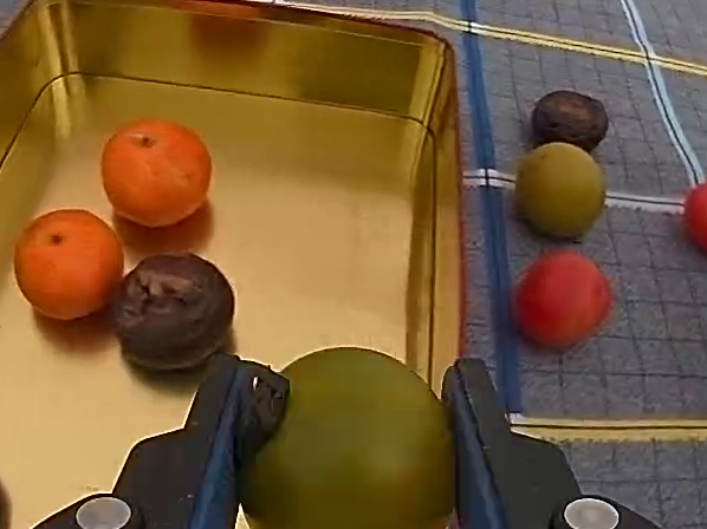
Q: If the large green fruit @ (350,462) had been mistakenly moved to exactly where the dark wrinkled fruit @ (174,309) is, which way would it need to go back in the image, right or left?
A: Right.
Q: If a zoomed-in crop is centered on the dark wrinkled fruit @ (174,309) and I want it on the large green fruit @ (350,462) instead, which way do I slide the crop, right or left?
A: Right.
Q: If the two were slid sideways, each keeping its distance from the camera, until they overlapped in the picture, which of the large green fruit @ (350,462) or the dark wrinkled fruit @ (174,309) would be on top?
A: The large green fruit.
